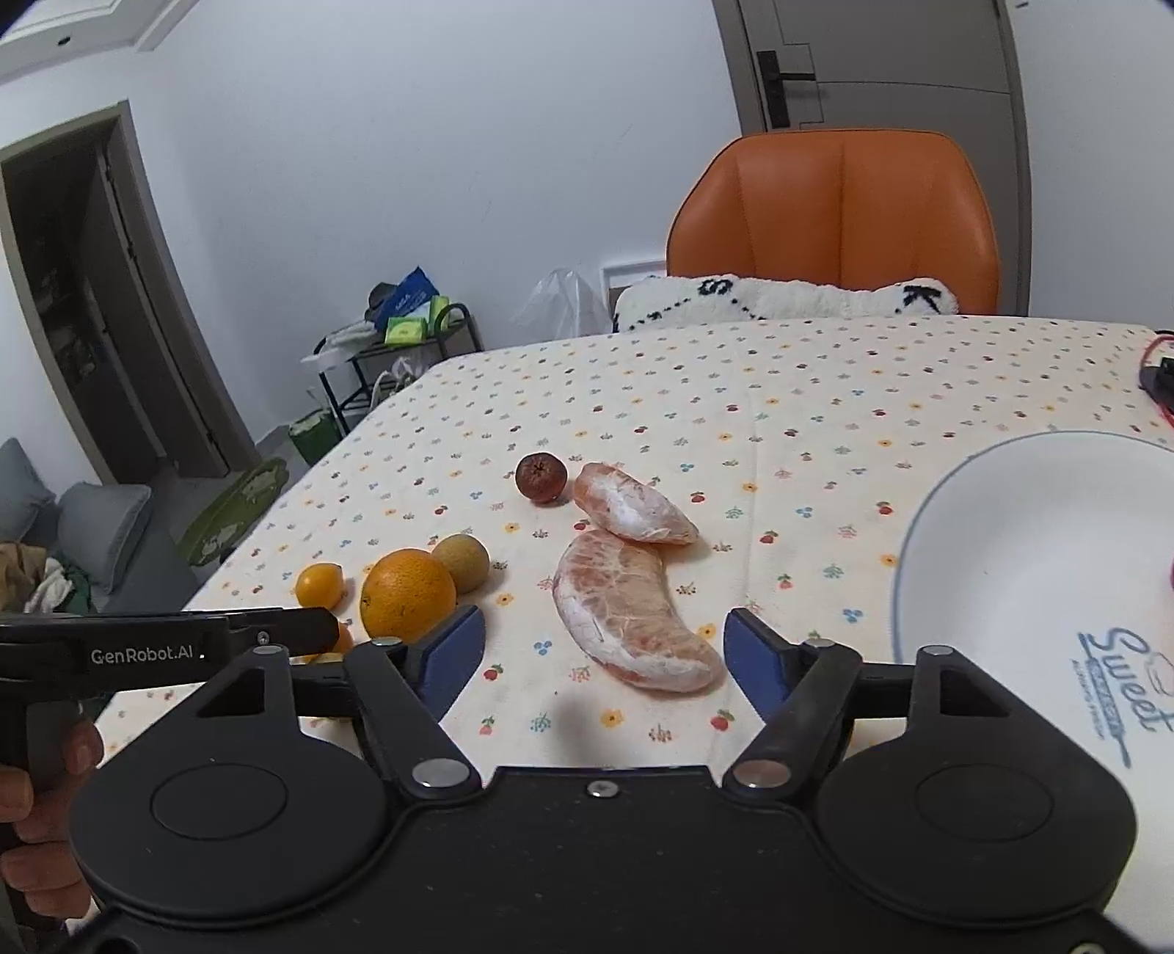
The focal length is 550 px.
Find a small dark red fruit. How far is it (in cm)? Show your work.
Pixel: (540, 475)
Edges: (520, 462), (562, 492)
Size in pixels = √((562 − 520)² + (492 − 462)²) = 52 px
Real size ≈ 2.6 cm
Depth = focal length × real size / size in pixels = 550 × 2.6 / 52 = 27.5 cm
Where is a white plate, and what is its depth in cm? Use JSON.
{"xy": [1045, 541], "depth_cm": 16.2}
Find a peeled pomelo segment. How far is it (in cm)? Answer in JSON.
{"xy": [613, 604], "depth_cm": 19.2}
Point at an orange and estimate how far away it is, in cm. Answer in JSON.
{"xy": [409, 591], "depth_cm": 19.7}
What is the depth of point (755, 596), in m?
0.202
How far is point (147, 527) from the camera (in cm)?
109.6
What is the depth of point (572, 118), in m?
1.372
